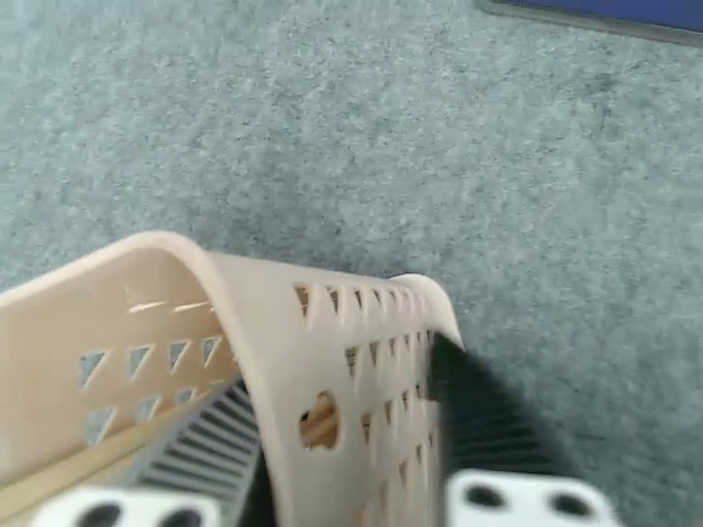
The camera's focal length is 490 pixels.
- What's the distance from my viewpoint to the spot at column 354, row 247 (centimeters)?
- about 23.5 cm
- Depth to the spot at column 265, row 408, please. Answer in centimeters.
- about 8.5 cm
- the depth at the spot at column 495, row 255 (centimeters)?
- about 22.6 cm
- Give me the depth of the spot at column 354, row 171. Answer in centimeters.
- about 24.3 cm
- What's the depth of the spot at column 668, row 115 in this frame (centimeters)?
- about 22.9 cm
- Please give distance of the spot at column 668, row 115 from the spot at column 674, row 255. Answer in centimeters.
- about 6.6 cm
